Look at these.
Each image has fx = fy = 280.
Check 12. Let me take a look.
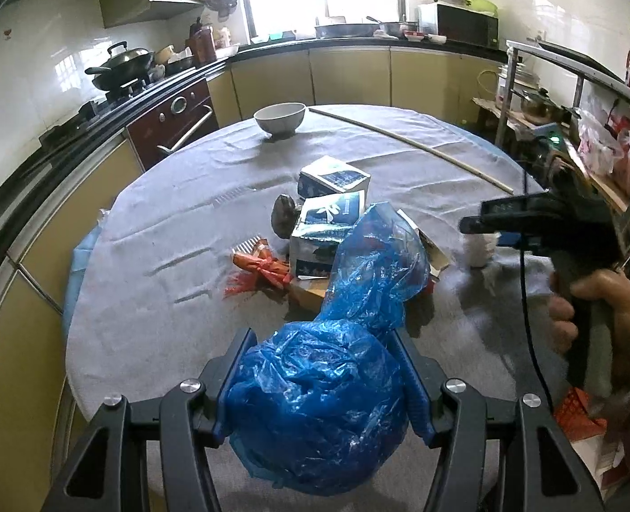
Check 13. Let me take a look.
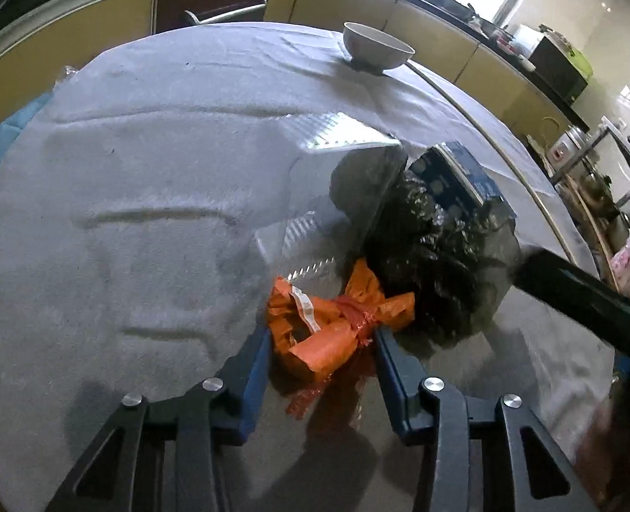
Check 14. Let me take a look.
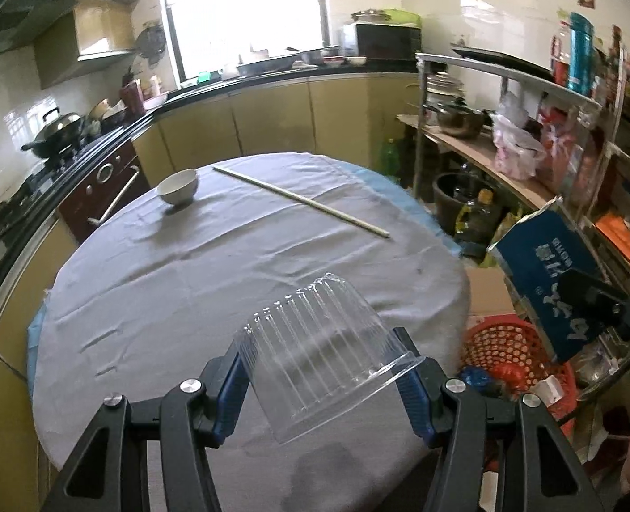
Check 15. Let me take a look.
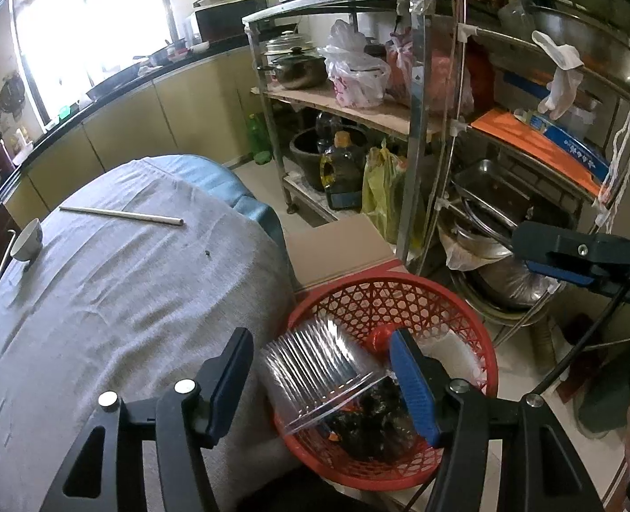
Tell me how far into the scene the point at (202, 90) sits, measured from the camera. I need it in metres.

1.182 metres or so.

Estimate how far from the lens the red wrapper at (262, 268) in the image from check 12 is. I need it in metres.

Depth: 0.277 metres.

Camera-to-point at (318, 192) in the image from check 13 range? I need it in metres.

That's 0.182 metres.

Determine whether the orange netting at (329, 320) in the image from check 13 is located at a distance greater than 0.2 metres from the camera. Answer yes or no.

no

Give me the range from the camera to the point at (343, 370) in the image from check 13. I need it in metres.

It's about 0.127 metres away.

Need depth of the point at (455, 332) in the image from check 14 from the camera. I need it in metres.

The depth is 0.294 metres.

